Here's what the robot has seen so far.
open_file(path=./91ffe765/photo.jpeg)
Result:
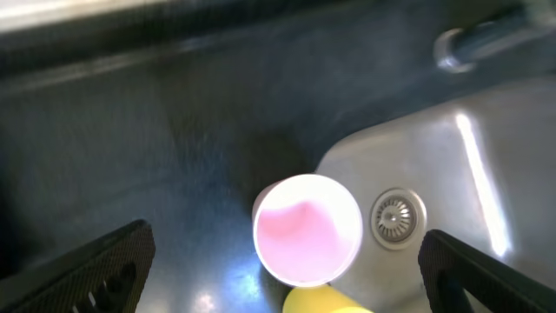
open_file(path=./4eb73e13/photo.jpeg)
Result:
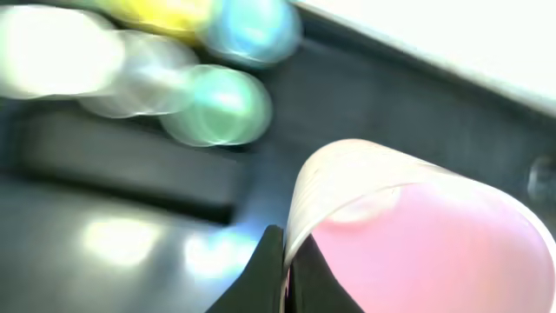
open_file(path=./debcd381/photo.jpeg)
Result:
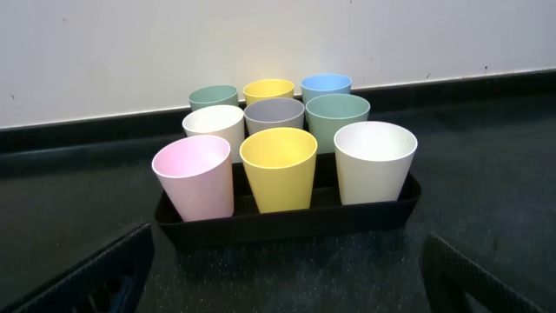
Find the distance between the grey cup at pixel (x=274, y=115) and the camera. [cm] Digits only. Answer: 37.9
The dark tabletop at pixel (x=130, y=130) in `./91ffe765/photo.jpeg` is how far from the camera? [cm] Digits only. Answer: 23.6
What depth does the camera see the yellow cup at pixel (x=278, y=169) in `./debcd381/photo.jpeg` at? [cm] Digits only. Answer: 24.1
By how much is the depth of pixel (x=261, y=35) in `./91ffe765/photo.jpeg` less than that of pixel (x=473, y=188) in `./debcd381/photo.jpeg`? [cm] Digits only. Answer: 5.6
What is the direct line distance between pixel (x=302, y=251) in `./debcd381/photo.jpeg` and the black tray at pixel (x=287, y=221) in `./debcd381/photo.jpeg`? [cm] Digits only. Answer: 3.5
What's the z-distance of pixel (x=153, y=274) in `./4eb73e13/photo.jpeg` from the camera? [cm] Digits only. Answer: 34.8
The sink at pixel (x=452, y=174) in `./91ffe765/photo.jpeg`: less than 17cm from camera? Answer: No
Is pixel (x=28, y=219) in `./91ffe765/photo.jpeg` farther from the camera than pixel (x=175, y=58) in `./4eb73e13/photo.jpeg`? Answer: No
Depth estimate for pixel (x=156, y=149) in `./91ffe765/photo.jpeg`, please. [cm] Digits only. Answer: 24.1
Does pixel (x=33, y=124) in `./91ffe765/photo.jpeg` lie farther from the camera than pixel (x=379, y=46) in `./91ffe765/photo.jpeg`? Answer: No
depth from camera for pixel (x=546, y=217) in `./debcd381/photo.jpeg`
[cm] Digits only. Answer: 27.9
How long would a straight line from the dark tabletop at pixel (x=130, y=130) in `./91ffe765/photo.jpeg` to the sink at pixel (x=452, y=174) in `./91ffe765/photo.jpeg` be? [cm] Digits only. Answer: 34.3
